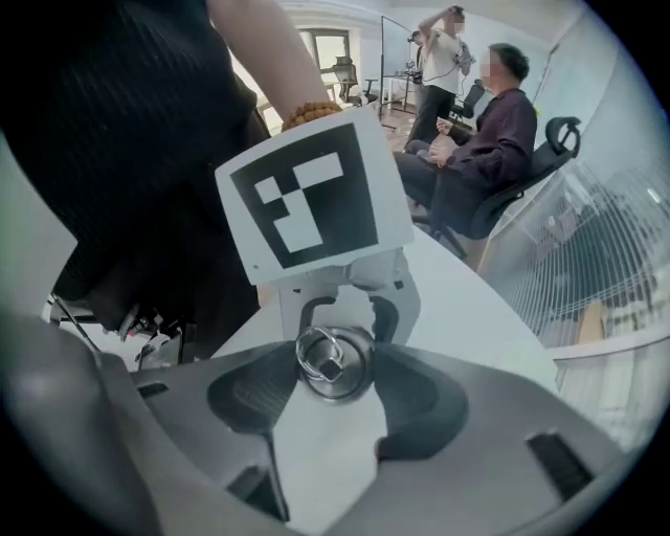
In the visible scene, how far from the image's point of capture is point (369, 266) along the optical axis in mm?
98

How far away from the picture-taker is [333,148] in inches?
2.47

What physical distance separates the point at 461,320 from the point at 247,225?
1.019 ft

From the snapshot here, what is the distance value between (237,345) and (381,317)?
245 millimetres

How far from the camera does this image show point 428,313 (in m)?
0.23

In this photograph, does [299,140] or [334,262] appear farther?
[334,262]

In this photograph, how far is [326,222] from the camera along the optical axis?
0.08 metres

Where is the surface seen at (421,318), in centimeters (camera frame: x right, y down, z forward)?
(13.7, 8.4, 22.4)

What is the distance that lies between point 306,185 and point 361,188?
2.7 cm

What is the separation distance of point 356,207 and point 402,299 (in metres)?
0.09

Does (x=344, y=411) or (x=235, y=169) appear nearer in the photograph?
(x=235, y=169)

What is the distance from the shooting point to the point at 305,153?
0.06 meters

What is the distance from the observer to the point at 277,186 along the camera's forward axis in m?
0.07

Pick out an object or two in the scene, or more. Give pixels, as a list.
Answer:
- thin wire ring (316, 351)

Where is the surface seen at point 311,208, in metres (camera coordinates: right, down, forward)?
(-0.012, -0.029, 0.078)

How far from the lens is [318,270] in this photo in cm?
11.5

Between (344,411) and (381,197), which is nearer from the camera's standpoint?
(381,197)

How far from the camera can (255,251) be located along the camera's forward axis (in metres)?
0.09
